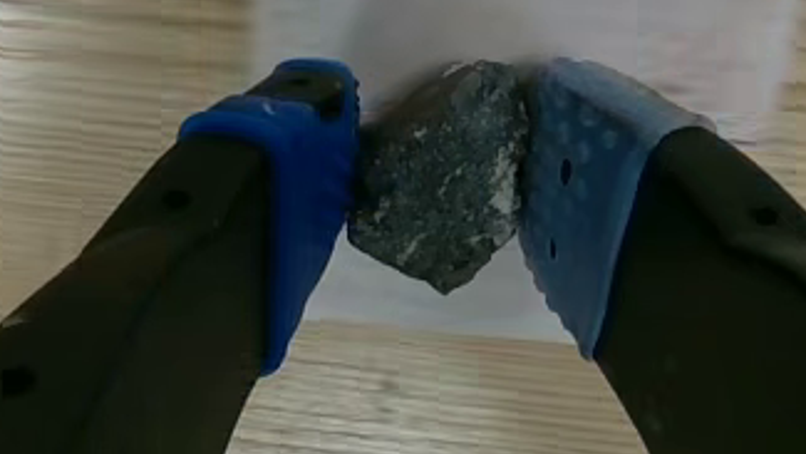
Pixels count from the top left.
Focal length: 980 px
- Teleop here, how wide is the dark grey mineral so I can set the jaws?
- 2.1 cm
